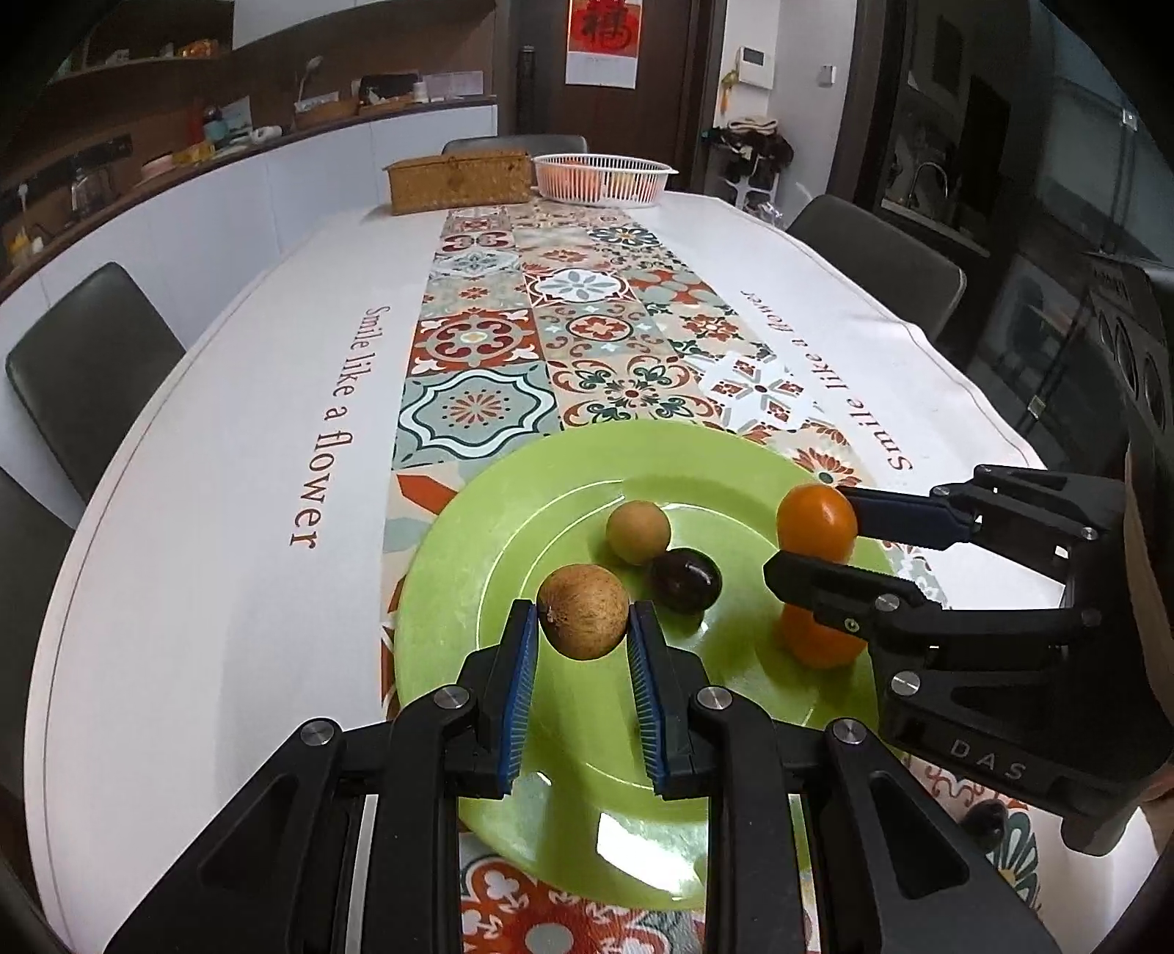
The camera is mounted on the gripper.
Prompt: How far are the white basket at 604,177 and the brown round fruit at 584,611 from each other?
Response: About 30.5 inches

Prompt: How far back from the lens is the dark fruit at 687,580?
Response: About 6.6 inches

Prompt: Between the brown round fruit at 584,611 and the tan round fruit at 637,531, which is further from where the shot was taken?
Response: The tan round fruit

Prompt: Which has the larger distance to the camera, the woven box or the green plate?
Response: The woven box

